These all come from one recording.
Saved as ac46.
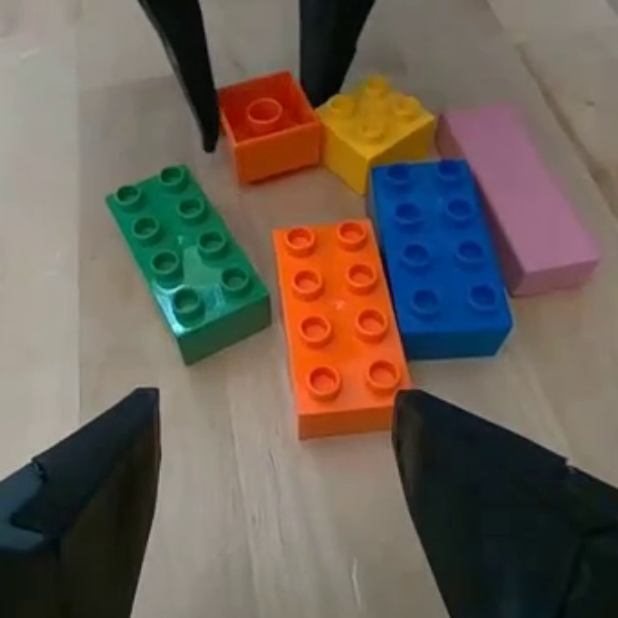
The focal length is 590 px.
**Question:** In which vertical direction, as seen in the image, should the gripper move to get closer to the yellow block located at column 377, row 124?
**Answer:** up

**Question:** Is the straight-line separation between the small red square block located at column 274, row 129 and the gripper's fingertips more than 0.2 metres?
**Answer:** no

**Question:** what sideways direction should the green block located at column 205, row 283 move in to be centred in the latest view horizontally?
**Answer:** right

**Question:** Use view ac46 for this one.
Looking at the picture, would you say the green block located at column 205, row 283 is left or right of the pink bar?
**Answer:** left

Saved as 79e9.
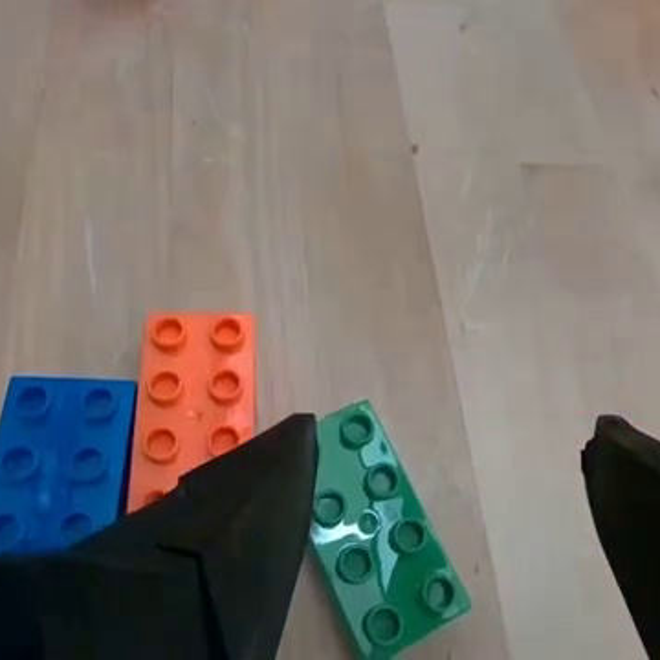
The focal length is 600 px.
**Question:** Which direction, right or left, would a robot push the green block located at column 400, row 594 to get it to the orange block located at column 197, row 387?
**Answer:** left

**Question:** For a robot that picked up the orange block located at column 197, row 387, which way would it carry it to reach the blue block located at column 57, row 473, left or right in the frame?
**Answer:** left

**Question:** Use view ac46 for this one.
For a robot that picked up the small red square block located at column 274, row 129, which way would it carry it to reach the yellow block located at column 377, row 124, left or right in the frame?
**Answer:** right

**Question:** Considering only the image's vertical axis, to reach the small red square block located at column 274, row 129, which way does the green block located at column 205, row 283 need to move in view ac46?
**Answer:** up

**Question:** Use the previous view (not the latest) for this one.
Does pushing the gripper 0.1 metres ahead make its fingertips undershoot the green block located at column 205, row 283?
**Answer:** no

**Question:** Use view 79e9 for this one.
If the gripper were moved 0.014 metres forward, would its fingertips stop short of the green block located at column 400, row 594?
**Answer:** yes

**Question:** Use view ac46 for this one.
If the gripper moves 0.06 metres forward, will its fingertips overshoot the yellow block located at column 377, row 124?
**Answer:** no

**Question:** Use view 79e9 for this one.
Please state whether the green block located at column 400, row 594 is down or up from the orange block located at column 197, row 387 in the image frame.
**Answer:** down

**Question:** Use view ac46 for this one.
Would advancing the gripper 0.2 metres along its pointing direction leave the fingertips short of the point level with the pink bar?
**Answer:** no

